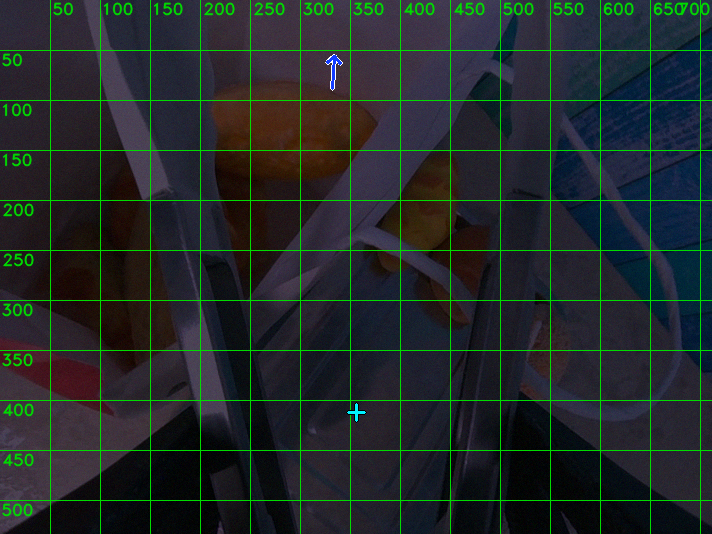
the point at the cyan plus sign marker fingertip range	28.7 cm
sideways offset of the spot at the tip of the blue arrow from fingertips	left 1.7 cm
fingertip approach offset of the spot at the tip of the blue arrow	20.4 cm
